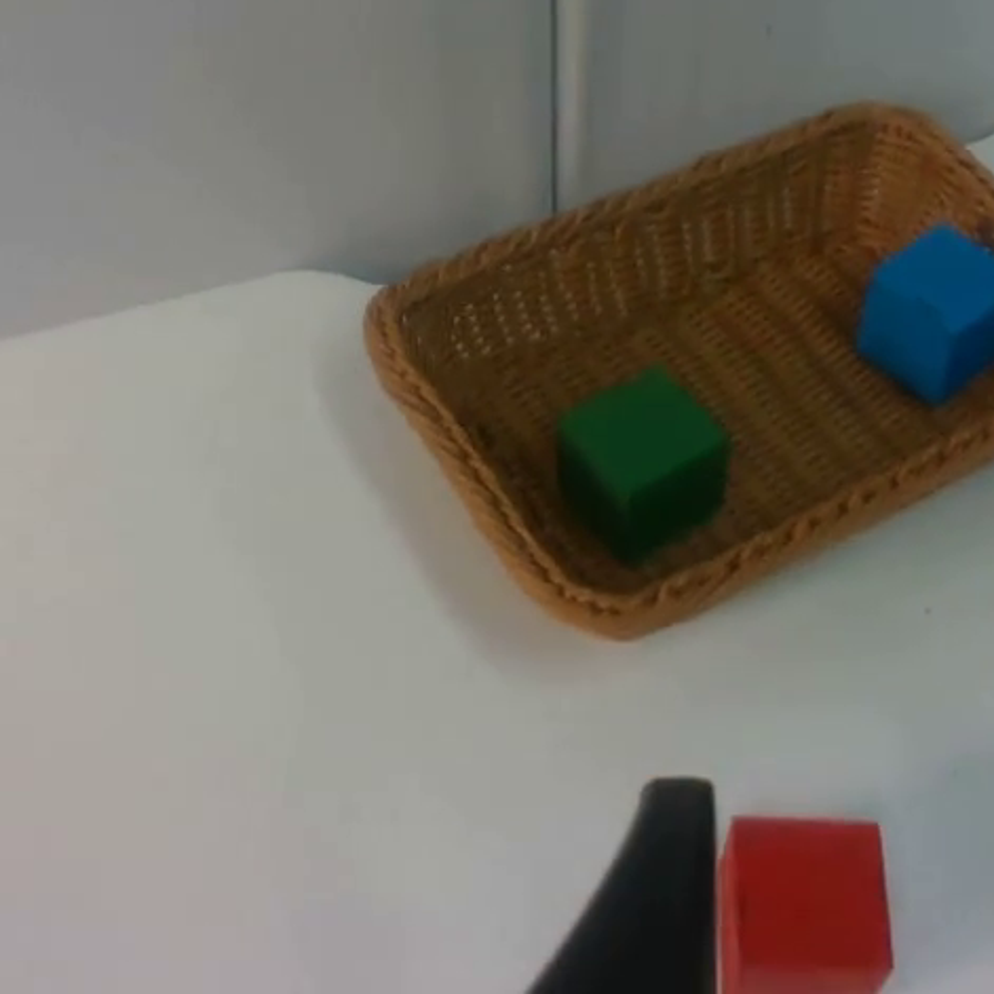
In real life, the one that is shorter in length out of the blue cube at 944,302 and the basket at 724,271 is the blue cube.
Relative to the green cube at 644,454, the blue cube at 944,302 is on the right in the image.
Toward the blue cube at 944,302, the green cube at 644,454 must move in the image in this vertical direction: up.
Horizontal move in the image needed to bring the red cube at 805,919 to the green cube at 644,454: left.
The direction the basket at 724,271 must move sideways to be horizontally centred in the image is left.
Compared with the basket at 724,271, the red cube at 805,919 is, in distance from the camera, closer.
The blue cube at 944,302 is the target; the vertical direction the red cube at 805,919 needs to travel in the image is up.
